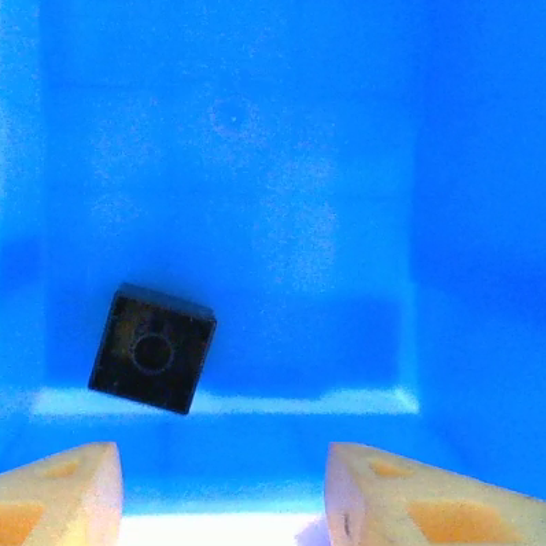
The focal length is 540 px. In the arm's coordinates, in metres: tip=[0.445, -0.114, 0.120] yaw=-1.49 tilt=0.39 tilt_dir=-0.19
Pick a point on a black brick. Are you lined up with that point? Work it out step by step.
Black brick: pixel (151, 350)
Spot straight below the gripper: (195, 364)
Error right in the picture ≈ -0.013 m
Error up in the picture ≈ 0.004 m
Picture right, in the arm's axes = (cos(yaw), sin(yaw)) = (cos(-1.49), sin(-1.49)) = (0.081, -0.997)
Picture up, in the arm's axes = (-sin(yaw), cos(yaw)) = (0.997, 0.081)
Move = error right · picture right + error up · picture up = -0.013 · (0.081, -0.997) + 0.004 · (0.997, 0.081) = (0.003, 0.013) m
Target = tip + move = (0.445, -0.114) + (0.003, 0.013) = (0.448, -0.101) m
Length of the move = √(0.003² + 0.013²) = 0.013 m
Lined up (within 0.02 m)? 0.013 < 0.02, so yes
